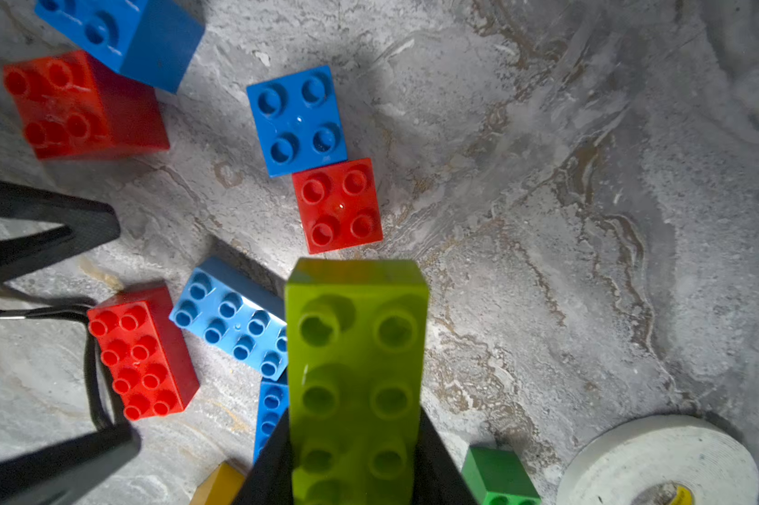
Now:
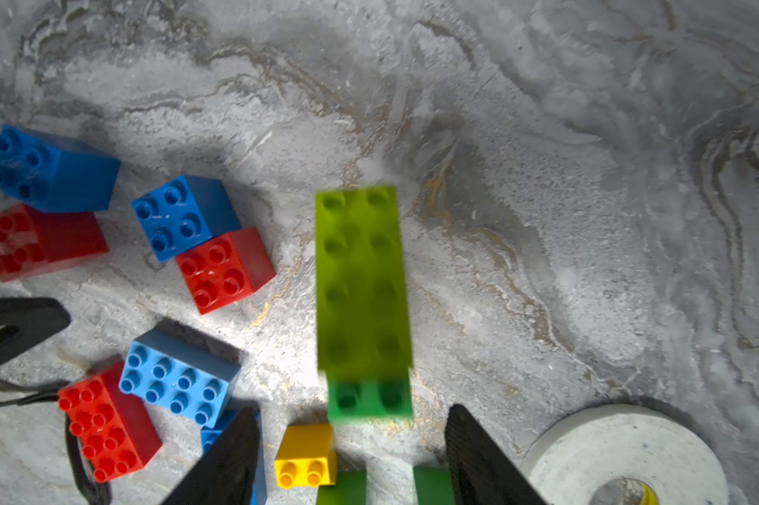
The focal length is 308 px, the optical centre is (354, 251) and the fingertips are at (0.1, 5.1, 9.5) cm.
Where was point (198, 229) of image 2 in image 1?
[335, 145]
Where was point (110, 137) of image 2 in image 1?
out of view
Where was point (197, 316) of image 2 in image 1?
[272, 252]
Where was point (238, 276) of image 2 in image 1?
[372, 216]
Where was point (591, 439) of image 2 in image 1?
[656, 444]
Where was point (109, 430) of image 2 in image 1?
[148, 365]
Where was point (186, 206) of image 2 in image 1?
[325, 110]
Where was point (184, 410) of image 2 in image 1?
[248, 357]
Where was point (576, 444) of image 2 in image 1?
[641, 447]
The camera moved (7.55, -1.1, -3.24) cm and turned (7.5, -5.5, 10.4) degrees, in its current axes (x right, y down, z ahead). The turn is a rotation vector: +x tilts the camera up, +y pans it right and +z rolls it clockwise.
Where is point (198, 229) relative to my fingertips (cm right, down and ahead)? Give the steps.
Match in image 1: (335, 145)
Lens distortion: small
With the camera's turn undone = (335, 145) rotated by (-7.5, 5.5, -10.4) degrees = (350, 191)
Parallax in x = 350 - 198 = 152 px
Pixels from centre = 350 - 354 = -4 px
Depth = (focal length * move right - pixels from centre * move ahead) / parallax = (308 * 7.55 - (-4) * (-3.24)) / 152 = (2325.4 - 12.96) / 152 = 2312.44 / 152 = 15.2 cm
Right of the camera = (x - centre x) * depth / focal length = (198 - 354) * 15.2 / 308 = -7.7 cm
Down from the camera = (y - centre y) * depth / focal length = (229 - 251) * 15.2 / 308 = -1.1 cm
From the fingertips = (right, down, depth) - fingertips = (-7.7, -1.1, 15.2) - (0.1, 5.1, 9.5) = (-7.8, -6.2, 5.7) cm
Between the fingers? no
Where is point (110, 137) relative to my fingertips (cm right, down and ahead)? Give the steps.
Match in image 1: out of view, so can't triangulate
Depth ~ 18.8 cm
Right of the camera ~ -14.9 cm
Down from the camera ~ -6.5 cm
From the fingertips = (right, down, depth) - fingertips = (-14.9, -6.5, 18.8) - (0.1, 5.1, 9.5) = (-15.0, -11.6, 9.3) cm
Between the fingers? no
